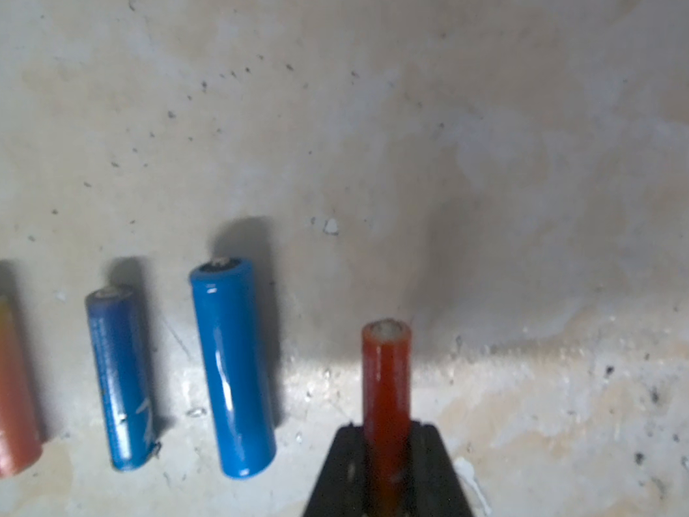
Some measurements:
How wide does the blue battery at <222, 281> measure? Around 0.013 m across.
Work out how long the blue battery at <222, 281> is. Around 0.050 m, longest side.
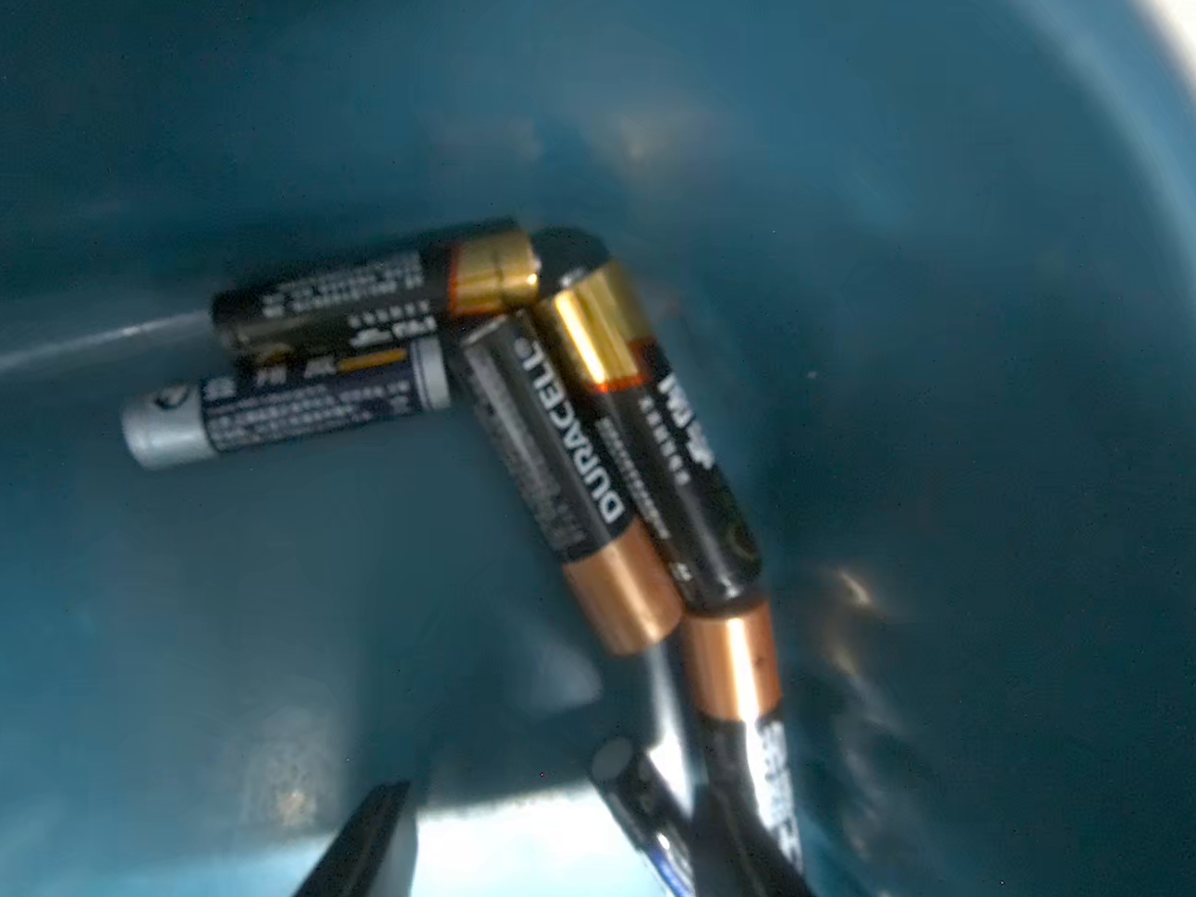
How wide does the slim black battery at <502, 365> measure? Around 0.013 m across.
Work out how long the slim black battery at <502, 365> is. Around 0.051 m, longest side.
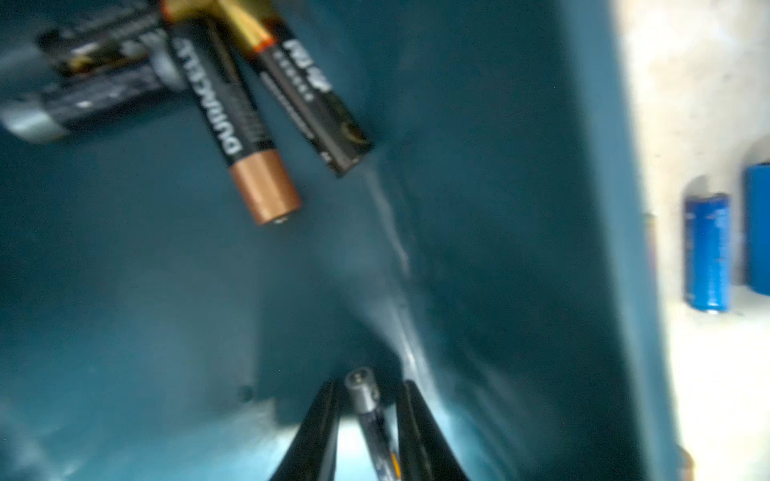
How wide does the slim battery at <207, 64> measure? Around 0.012 m across.
